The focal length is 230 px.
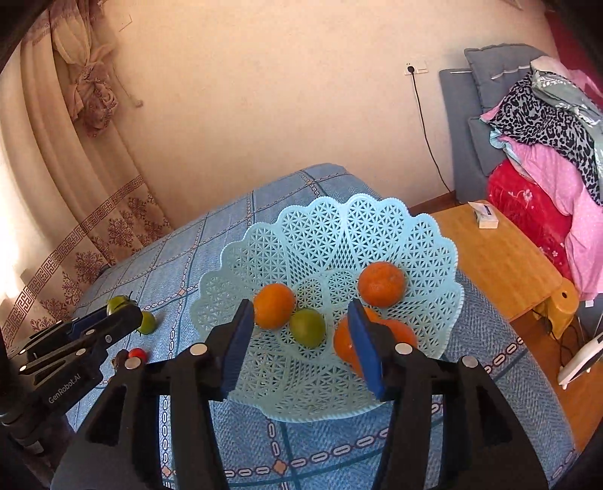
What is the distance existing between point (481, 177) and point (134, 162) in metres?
1.890

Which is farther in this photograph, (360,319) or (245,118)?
(245,118)

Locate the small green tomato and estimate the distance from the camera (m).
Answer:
(307, 326), 0.165 m

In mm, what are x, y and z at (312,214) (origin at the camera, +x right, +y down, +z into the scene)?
(15, -37, 255)

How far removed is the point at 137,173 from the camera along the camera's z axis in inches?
36.19

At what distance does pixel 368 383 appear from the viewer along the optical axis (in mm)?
76

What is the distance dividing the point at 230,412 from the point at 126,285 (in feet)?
1.343

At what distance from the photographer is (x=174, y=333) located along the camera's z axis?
251 mm

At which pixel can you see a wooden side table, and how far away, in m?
[489,256], 0.620 m

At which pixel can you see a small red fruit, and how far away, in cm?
(138,353), 22.3 cm

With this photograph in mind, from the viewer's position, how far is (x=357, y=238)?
237mm

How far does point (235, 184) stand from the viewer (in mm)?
1107

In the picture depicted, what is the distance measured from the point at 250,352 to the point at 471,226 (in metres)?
0.958

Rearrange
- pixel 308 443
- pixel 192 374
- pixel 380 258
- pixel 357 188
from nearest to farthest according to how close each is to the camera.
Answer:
pixel 192 374 < pixel 308 443 < pixel 380 258 < pixel 357 188

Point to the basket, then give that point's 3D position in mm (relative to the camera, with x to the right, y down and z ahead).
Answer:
[328, 233], at (32, -15, 252)

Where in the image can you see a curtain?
(75, 169)

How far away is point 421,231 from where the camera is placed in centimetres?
17.6

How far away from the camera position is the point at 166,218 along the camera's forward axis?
1.127m

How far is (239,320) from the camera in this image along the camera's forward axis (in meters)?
0.099

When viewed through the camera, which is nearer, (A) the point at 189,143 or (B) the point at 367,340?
(B) the point at 367,340

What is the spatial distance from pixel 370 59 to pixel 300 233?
1120mm

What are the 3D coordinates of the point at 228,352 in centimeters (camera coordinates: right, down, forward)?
(-2.7, 4.0, 7.8)
